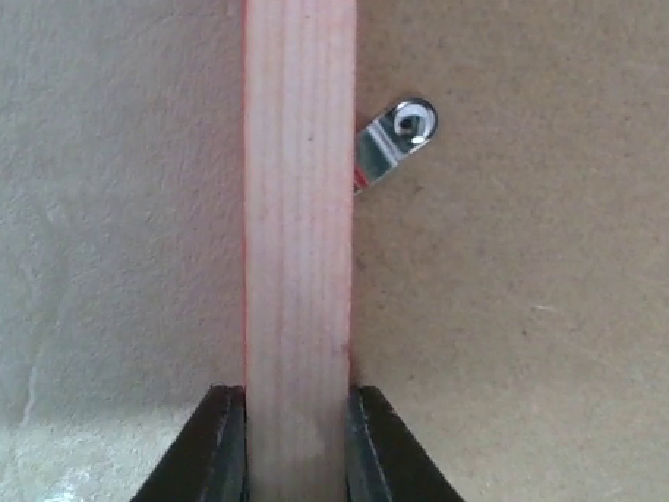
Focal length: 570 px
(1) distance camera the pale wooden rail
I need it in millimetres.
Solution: 87
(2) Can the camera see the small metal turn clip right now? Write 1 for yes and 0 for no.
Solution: 1
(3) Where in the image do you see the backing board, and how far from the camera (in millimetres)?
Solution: (551, 303), 114 mm
